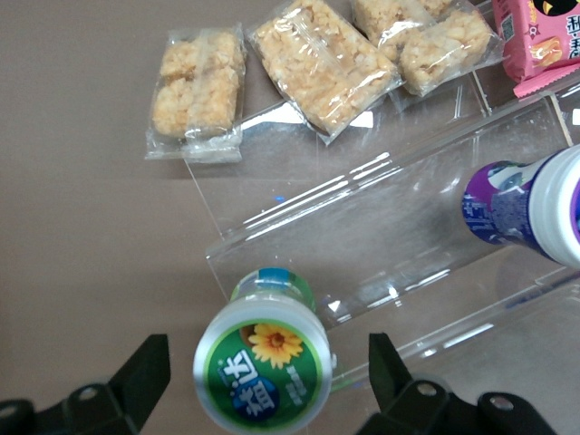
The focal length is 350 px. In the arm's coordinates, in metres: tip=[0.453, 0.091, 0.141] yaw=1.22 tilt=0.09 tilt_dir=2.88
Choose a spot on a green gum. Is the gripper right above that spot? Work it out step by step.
Green gum: at (263, 365)
Going straight down, the gripper lands at: (272, 338)
Error right in the image ≈ -0.002 m
Error up in the image ≈ -0.002 m
Image right, in the arm's axes = (cos(yaw), sin(yaw)) = (cos(1.22), sin(1.22)) = (0.344, 0.939)
Image up, in the arm's axes = (-sin(yaw), cos(yaw)) = (-0.939, 0.344)
Move = error right * image right + error up * image up = -0.002 * (0.344, 0.939) + (-0.002) * (-0.939, 0.344) = (0.001, -0.003) m
Goal = tip + move = (0.453, 0.091) + (0.001, -0.003) = (0.454, 0.088) m
Length of the move = sqrt(0.001^2 + (-0.003)^2) = 0.003 m
Lined up (within 0.02 m)? 0.003 < 0.02, so yes
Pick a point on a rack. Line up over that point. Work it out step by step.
Rack: at (381, 236)
Going straight down, the gripper lands at: (272, 338)
Error right in the image ≈ 0.082 m
Error up in the image ≈ 0.031 m
Image right, in the arm's axes = (cos(yaw), sin(yaw)) = (cos(1.22), sin(1.22)) = (0.344, 0.939)
Image up, in the arm's axes = (-sin(yaw), cos(yaw)) = (-0.939, 0.344)
Move = error right * image right + error up * image up = 0.082 * (0.344, 0.939) + 0.031 * (-0.939, 0.344) = (-0.001, 0.088) m
Goal = tip + move = (0.453, 0.091) + (-0.001, 0.088) = (0.452, 0.179) m
Length of the move = sqrt((-0.001)^2 + 0.088^2) = 0.088 m
Lined up to begin with (within 0.02 m)? 0.088 >= 0.02, so no
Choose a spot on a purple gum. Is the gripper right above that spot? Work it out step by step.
Purple gum: at (531, 206)
Going straight down, the gripper lands at: (272, 338)
Error right in the image ≈ 0.111 m
Error up in the image ≈ 0.057 m
Image right, in the arm's axes = (cos(yaw), sin(yaw)) = (cos(1.22), sin(1.22)) = (0.344, 0.939)
Image up, in the arm's axes = (-sin(yaw), cos(yaw)) = (-0.939, 0.344)
Move = error right * image right + error up * image up = 0.111 * (0.344, 0.939) + 0.057 * (-0.939, 0.344) = (-0.015, 0.124) m
Goal = tip + move = (0.453, 0.091) + (-0.015, 0.124) = (0.438, 0.215) m
Length of the move = sqrt((-0.015)^2 + 0.124^2) = 0.125 m
Lined up (within 0.02 m)? 0.125 >= 0.02, so no
